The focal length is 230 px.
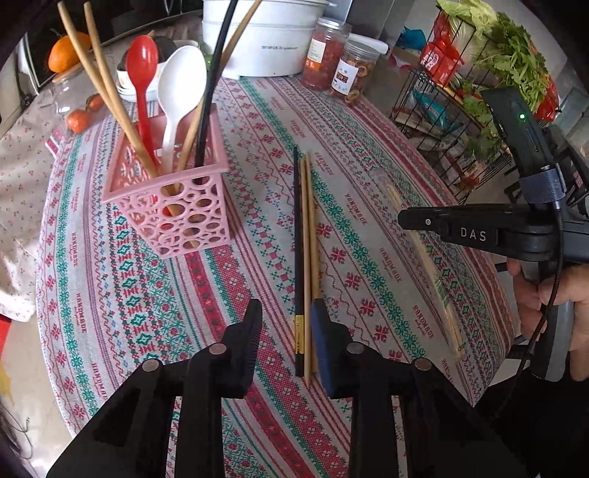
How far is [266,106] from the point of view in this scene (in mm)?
298

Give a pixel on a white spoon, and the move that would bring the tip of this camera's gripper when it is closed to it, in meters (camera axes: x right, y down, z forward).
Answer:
[180, 81], offset (-0.072, -0.149, -0.021)

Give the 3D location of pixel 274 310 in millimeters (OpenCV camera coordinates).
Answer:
(-11, 52, 184)

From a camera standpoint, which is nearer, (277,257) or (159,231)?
(159,231)

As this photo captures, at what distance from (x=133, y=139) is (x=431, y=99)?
55.5 centimetres

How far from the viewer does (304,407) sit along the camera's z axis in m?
0.153

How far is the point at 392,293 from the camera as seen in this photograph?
8.10 inches

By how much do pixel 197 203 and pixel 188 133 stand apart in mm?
55

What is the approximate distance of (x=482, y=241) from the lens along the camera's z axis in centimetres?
11.1

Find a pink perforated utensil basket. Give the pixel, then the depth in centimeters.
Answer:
(172, 205), 13.0 centimeters

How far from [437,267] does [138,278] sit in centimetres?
31.8

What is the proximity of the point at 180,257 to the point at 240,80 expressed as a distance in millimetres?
347

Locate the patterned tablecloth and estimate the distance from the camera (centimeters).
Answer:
(368,228), 23.4 centimeters

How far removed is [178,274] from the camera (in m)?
0.184

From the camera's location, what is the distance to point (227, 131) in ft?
0.863

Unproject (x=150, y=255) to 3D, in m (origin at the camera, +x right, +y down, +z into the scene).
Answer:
(-0.129, 0.007, 0.185)

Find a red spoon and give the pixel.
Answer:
[143,66]

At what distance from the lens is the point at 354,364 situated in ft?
0.228

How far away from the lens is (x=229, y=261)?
196 millimetres

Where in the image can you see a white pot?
(265,40)

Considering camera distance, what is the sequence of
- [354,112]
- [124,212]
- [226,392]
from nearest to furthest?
[226,392]
[124,212]
[354,112]

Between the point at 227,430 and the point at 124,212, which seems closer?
the point at 124,212
